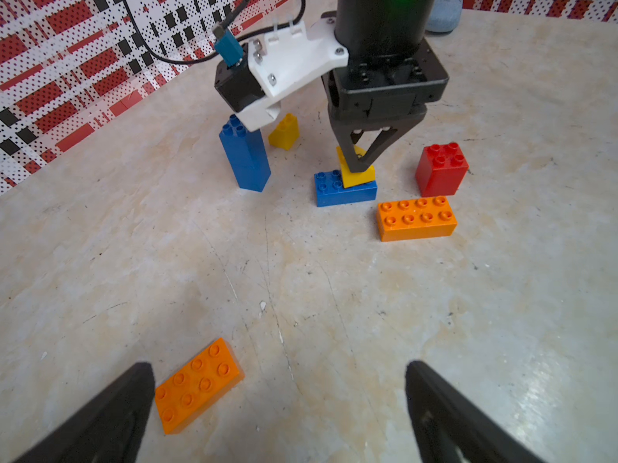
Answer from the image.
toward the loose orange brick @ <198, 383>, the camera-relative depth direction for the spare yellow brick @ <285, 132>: closer
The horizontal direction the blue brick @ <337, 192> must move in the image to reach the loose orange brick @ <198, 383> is left.
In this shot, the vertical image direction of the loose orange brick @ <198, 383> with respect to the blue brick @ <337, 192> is down.
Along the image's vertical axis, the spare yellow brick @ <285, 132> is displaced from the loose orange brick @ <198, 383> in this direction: up.
